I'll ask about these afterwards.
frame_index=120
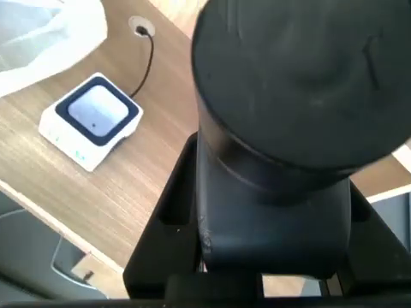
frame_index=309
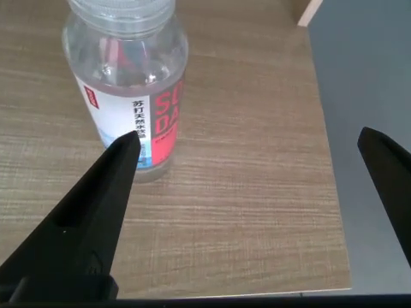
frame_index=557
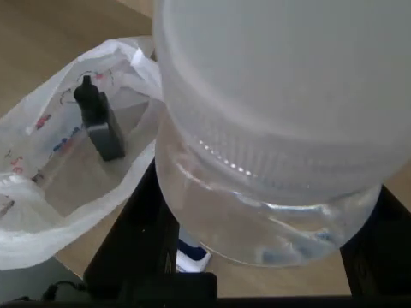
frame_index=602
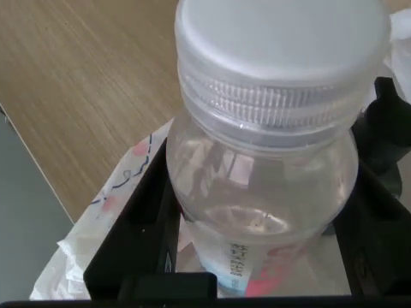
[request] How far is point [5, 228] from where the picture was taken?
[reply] The camera is 88.8 centimeters from point [5, 228].
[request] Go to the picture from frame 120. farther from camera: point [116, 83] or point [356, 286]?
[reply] Point [116, 83] is further away.
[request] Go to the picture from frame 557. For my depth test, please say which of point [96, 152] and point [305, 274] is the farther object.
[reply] Point [96, 152] is deeper.
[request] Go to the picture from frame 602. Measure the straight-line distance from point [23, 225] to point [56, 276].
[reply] 83.1 centimeters or so.
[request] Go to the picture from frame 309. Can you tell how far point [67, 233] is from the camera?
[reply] Maybe 7.6 centimeters.
